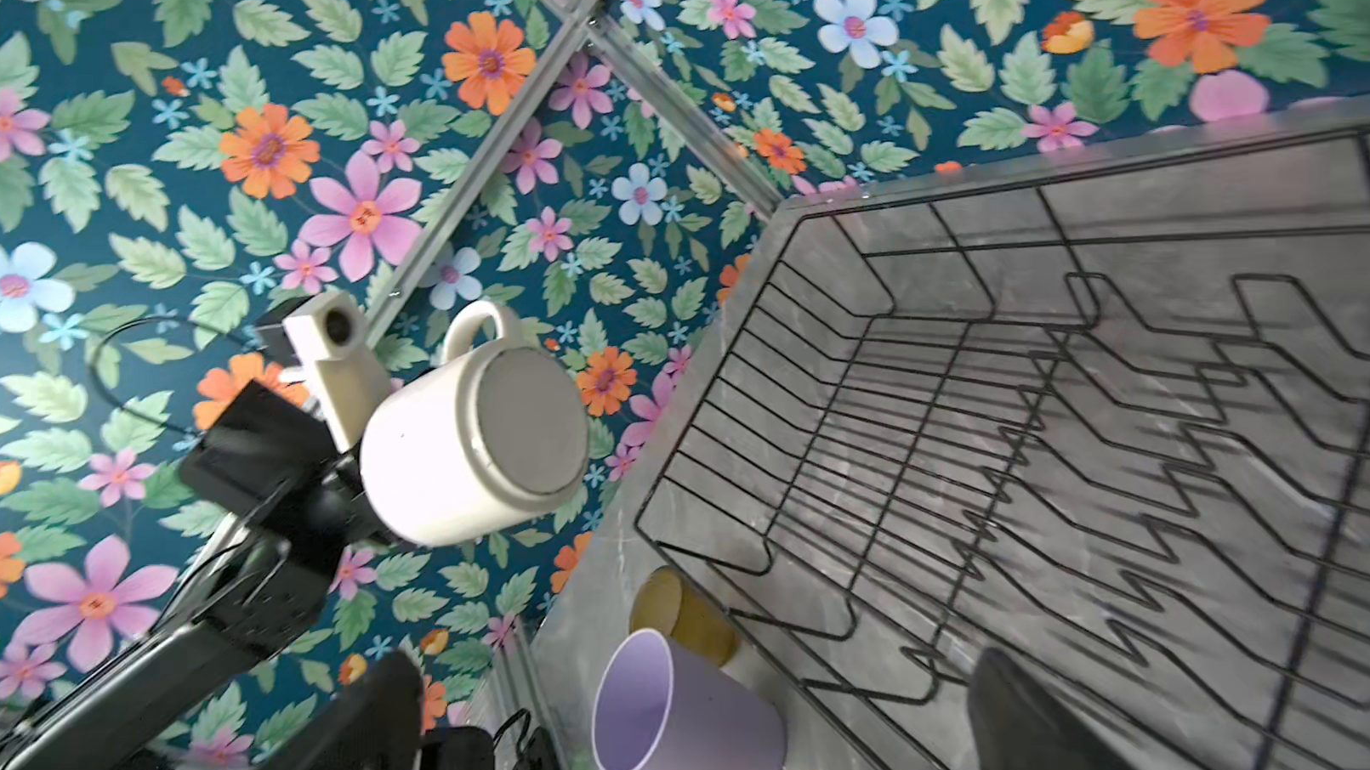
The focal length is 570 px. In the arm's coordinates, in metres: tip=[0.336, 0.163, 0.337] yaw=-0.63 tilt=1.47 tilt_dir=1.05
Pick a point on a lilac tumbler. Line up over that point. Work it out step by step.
Lilac tumbler: at (686, 731)
Spot straight below the gripper: below the picture
Gap right in the picture ≈ -0.215 m
Gap up in the picture ≈ 0.125 m
Picture right, in the arm's axes = (cos(yaw), sin(yaw)) = (cos(-0.63), sin(-0.63)) = (0.808, -0.589)
Picture up, in the arm's axes = (-sin(yaw), cos(yaw)) = (0.589, 0.808)
Move = gap right · picture right + gap up · picture up = -0.215 · (0.808, -0.589) + 0.125 · (0.589, 0.808) = (-0.100, 0.228) m
New position = tip + move = (0.336, 0.163) + (-0.100, 0.228) = (0.236, 0.391) m
Length of the move = √((-0.100)² + 0.228²) = 0.249 m
Lined up to begin with (within 0.02 m)? 0.249 ≥ 0.02, so no
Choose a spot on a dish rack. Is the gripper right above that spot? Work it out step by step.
Dish rack: at (1077, 422)
Spot straight below the gripper: below the picture
Gap right in the picture ≈ 0.072 m
Gap up in the picture ≈ 0.247 m
Picture right, in the arm's axes = (cos(yaw), sin(yaw)) = (cos(-0.63), sin(-0.63)) = (0.808, -0.589)
Picture up, in the arm's axes = (-sin(yaw), cos(yaw)) = (0.589, 0.808)
Move = gap right · picture right + gap up · picture up = 0.072 · (0.808, -0.589) + 0.247 · (0.589, 0.808) = (0.204, 0.157) m
New position = tip + move = (0.336, 0.163) + (0.204, 0.157) = (0.540, 0.320) m
Length of the move = √(0.204² + 0.157²) = 0.257 m
Lined up (within 0.02 m)? 0.257 ≥ 0.02, so no
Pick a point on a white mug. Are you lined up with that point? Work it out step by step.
White mug: at (476, 440)
Spot straight below the gripper: below the picture
Gap right in the picture ≈ -0.116 m
Gap up in the picture ≈ 0.133 m
Picture right, in the arm's axes = (cos(yaw), sin(yaw)) = (cos(-0.63), sin(-0.63)) = (0.808, -0.589)
Picture up, in the arm's axes = (-sin(yaw), cos(yaw)) = (0.589, 0.808)
Move = gap right · picture right + gap up · picture up = -0.116 · (0.808, -0.589) + 0.133 · (0.589, 0.808) = (-0.015, 0.176) m
New position = tip + move = (0.336, 0.163) + (-0.015, 0.176) = (0.321, 0.339) m
Length of the move = √((-0.015)² + 0.176²) = 0.177 m
Lined up (within 0.02 m)? 0.177 ≥ 0.02, so no
